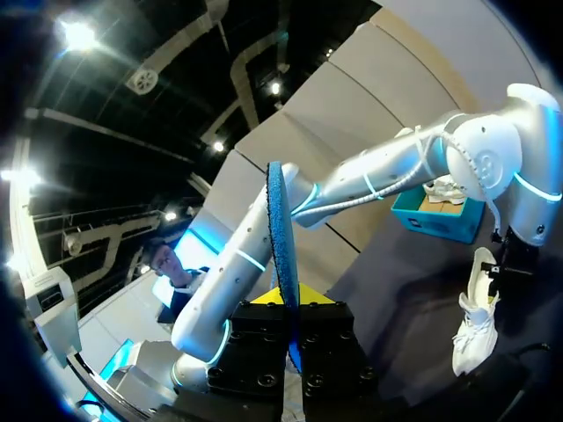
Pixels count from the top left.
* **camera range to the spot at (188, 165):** 5.05 meters
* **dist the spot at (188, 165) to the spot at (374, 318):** 6.10 meters
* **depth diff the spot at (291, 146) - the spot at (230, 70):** -1.60 meters
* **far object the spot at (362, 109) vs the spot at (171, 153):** The spot at (171, 153)
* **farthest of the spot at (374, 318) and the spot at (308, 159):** The spot at (308, 159)
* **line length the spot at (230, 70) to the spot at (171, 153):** 2.72 meters
